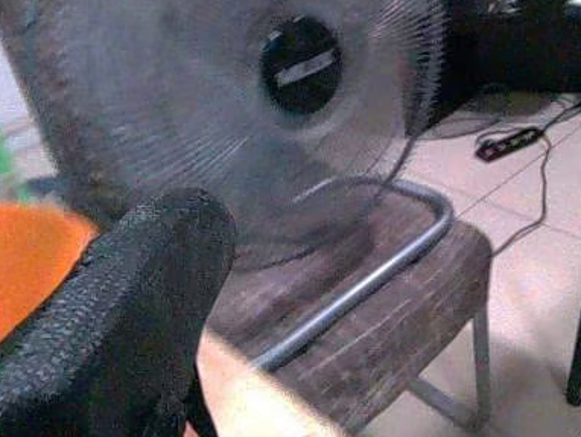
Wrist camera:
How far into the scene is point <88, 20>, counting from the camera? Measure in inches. 19.5 in
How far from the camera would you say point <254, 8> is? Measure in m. 0.530 m
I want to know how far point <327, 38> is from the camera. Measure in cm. 56.6 cm
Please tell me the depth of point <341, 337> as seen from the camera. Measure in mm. 662 mm
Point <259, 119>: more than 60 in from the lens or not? no
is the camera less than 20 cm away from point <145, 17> no
